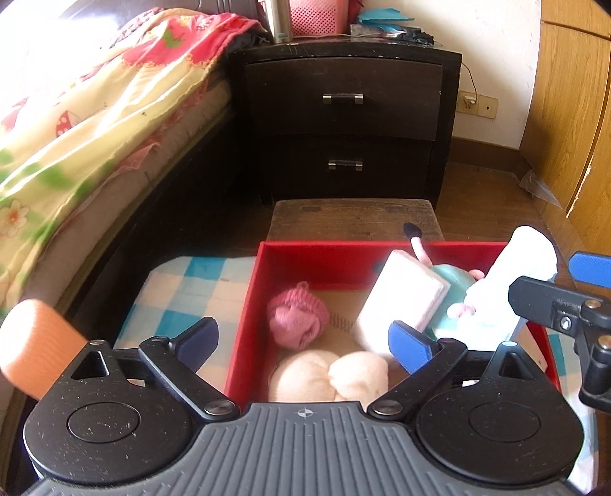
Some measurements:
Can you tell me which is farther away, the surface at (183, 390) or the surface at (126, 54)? That's the surface at (126, 54).
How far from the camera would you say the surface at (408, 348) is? 11.5 centimeters.
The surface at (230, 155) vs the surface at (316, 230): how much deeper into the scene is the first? Around 22.2 centimeters, I think.
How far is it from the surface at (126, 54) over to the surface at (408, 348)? Close to 77.7 centimeters.
